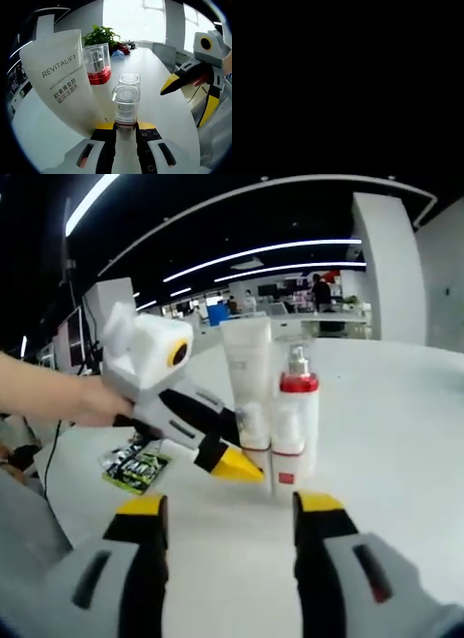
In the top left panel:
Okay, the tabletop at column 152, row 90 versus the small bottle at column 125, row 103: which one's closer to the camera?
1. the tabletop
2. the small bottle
2
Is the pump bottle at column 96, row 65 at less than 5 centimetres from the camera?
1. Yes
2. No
2
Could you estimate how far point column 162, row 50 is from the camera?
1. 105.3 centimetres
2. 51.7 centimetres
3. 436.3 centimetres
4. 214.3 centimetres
1
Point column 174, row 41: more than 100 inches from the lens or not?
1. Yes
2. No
2
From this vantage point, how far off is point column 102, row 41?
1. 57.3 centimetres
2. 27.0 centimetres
1
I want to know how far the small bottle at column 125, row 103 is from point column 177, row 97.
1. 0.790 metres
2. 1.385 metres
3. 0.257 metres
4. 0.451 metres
3
